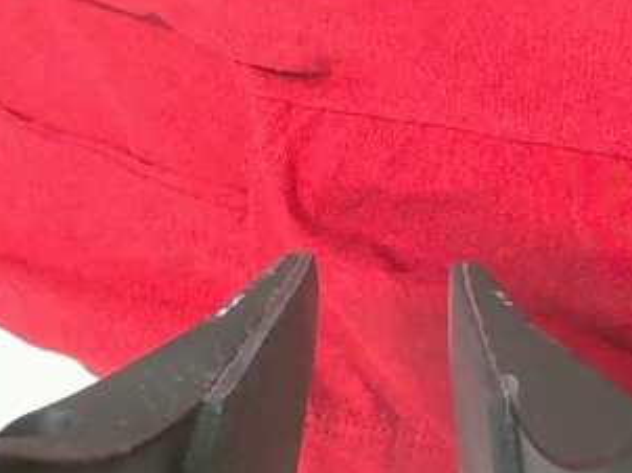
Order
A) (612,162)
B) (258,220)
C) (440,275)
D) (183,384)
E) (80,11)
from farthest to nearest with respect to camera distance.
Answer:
(80,11), (258,220), (440,275), (612,162), (183,384)

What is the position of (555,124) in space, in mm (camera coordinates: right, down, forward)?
(55, -25, 181)

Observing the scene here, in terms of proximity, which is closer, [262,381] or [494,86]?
[262,381]

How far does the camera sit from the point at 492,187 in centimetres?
19.4

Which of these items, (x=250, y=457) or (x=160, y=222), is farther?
(x=160, y=222)

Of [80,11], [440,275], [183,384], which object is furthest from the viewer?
[80,11]

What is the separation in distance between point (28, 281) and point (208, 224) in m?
0.098

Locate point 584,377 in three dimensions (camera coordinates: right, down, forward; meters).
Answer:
(0.030, 0.016, 0.089)

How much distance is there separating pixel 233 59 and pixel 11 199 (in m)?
0.136

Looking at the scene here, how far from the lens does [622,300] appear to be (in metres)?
0.177

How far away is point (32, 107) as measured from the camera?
330 millimetres

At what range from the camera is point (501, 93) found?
0.619ft

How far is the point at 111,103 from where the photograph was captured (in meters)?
0.295

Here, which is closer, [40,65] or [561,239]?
[561,239]

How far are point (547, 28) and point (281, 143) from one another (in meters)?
0.081

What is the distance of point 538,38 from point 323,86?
0.064m

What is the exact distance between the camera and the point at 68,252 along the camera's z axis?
1.023ft

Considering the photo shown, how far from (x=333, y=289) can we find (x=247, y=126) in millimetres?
56

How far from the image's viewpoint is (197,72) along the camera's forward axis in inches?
10.38

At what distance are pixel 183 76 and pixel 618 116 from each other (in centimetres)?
14.8

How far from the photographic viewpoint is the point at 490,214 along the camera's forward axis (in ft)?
0.639

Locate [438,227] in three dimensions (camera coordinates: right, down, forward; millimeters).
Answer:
(31, -2, 205)

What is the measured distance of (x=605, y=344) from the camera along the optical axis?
7.14 inches
